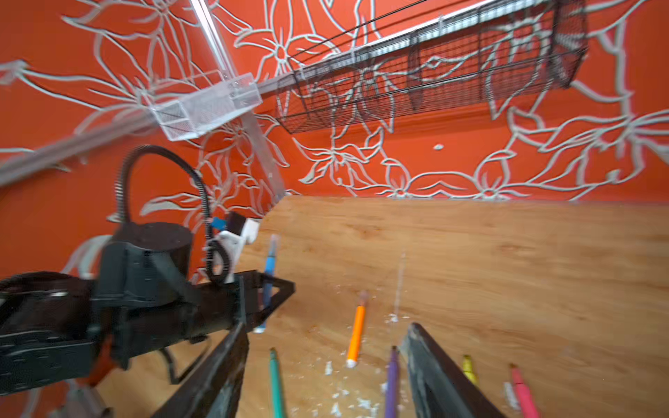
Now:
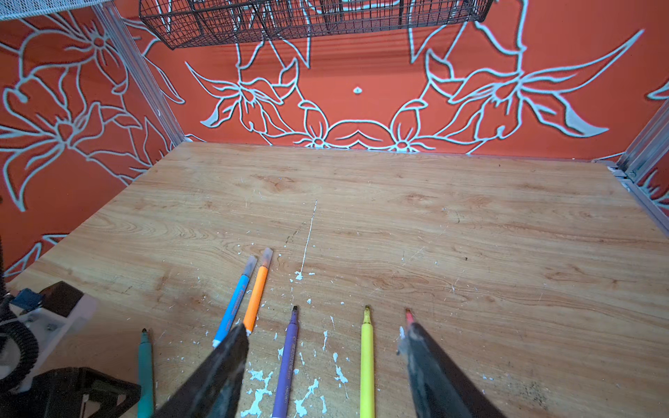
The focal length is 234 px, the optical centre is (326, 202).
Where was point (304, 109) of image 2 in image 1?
[387, 165]
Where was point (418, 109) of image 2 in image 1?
[505, 159]
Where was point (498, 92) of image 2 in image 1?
[602, 137]
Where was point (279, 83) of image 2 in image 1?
[365, 146]
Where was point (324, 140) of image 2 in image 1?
[406, 191]
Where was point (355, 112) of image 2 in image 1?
[437, 165]
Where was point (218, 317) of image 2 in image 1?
[328, 347]
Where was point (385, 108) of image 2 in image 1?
[468, 160]
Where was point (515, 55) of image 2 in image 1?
[619, 101]
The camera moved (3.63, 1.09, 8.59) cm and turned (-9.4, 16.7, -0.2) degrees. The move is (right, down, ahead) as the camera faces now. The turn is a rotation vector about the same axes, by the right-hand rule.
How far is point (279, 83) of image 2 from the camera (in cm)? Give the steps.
In image 1: (365, 146)
Lens distortion: small, but non-square pixels can throw off triangulation
Depth ≈ 60.3 cm
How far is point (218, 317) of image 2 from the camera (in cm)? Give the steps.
In image 1: (328, 347)
Lens distortion: small, but non-square pixels can throw off triangulation
Depth ≈ 35.4 cm
